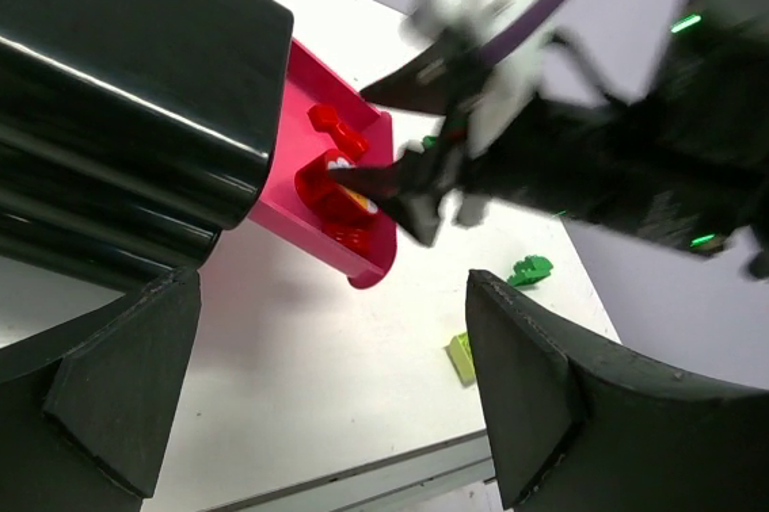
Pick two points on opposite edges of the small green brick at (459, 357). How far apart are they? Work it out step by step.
Actual span ≈ 5.3 cm
Edges: (455, 336), (466, 385)
Span in the image = sqrt((466 - 455)^2 + (385 - 336)^2) = 50 px
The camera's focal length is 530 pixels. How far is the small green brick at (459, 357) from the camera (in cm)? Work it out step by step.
Distance = focal length * actual span / span in the image = 530 * 5.3 / 50 = 56.2 cm
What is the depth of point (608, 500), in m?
0.068
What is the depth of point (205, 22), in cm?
32.7
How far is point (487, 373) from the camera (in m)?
0.123
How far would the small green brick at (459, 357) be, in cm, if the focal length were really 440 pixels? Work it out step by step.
Distance = focal length * actual span / span in the image = 440 * 5.3 / 50 = 46.6 cm
